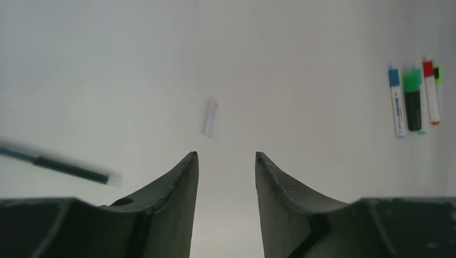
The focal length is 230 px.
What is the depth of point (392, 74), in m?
0.395
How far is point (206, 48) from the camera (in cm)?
28.0
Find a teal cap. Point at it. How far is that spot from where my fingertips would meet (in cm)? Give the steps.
Where the fingertips would meet: at (226, 157), depth ~ 14.9 cm
Teal cap: at (412, 78), depth ~ 40.3 cm
Forward = object depth - fingertip depth = 40.3 - 14.9 = 25.4 cm
Right of the fingertips ~ 32.5 cm
Down from the fingertips ~ -10.9 cm
Total distance = sqrt(forward**2 + right**2 + down**2) = sqrt(25.4**2 + 32.5**2 + (-10.9)**2) = 42.7 cm
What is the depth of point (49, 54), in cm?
22.2
